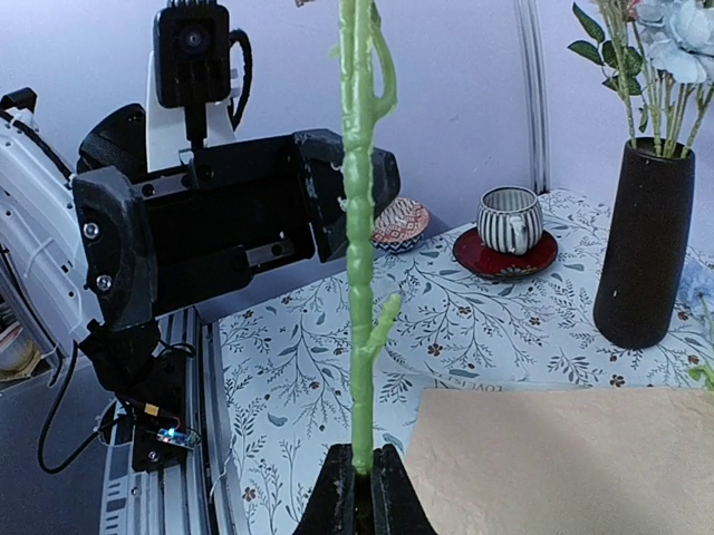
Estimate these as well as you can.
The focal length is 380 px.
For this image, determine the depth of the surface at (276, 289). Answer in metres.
0.635
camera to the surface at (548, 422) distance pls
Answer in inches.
11.7
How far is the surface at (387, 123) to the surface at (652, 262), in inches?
17.8
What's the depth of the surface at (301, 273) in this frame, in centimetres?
63.7
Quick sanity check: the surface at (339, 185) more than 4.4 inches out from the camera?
Yes.
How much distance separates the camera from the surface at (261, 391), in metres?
0.416
